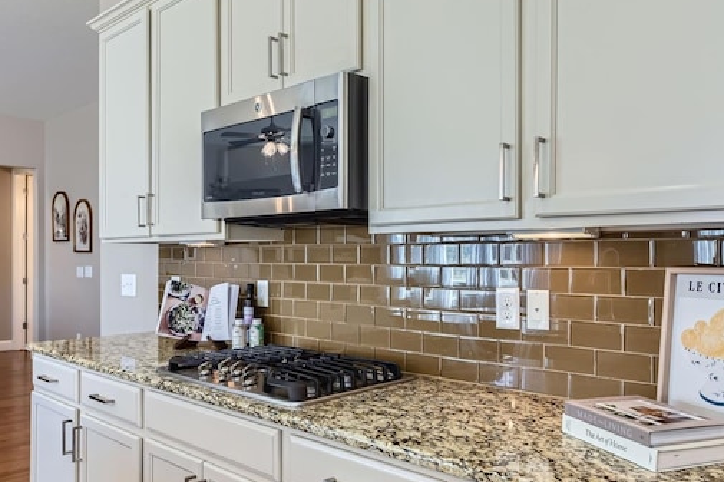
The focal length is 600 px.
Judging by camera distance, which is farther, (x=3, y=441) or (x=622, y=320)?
(x=3, y=441)

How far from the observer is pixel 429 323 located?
1.92m

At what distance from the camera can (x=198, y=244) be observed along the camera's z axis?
261 centimetres

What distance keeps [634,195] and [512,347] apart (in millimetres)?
648

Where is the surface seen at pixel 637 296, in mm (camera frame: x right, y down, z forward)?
(690, 138, 1472)

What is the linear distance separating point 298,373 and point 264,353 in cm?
47

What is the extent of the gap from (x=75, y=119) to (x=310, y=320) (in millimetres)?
5395

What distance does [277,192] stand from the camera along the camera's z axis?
75.2 inches

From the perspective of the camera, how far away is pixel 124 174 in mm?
2708

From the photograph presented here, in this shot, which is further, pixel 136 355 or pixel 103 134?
pixel 103 134

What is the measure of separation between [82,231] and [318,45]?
5.62 metres

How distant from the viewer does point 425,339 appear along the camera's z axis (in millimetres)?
1931

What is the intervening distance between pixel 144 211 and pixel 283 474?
1.48 m

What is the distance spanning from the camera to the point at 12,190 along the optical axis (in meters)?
8.03

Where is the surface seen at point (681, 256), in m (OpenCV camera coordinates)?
(0.77, 0.04, 1.41)

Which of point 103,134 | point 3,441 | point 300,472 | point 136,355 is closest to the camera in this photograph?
point 300,472

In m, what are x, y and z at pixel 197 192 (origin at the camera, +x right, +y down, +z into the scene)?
(-0.63, -0.18, 2.31)

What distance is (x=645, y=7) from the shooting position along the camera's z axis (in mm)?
1218

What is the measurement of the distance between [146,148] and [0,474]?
7.43ft

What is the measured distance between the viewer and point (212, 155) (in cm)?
217

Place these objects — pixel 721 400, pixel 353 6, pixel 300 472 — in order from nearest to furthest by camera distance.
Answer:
pixel 721 400 → pixel 300 472 → pixel 353 6

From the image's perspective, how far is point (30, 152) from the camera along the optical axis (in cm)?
701

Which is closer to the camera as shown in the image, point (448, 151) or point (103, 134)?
point (448, 151)
